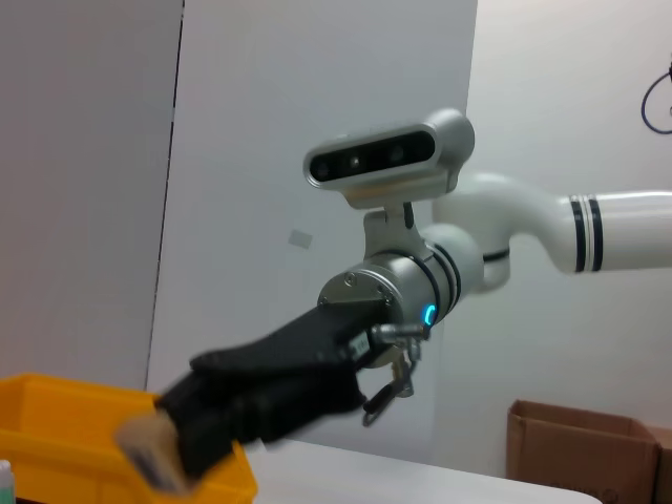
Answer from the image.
the surface at (56, 39) depth value: 0.6 meters
the surface at (663, 380) depth value: 2.5 meters
the surface at (446, 385) depth value: 2.6 meters
the surface at (484, 99) depth value: 2.3 meters
the surface at (651, 84) depth value: 2.2 meters
the surface at (350, 82) depth value: 0.9 meters
3D dist the surface at (484, 99) to the surface at (651, 84): 0.6 meters
the surface at (464, 339) distance from viewpoint: 2.6 meters
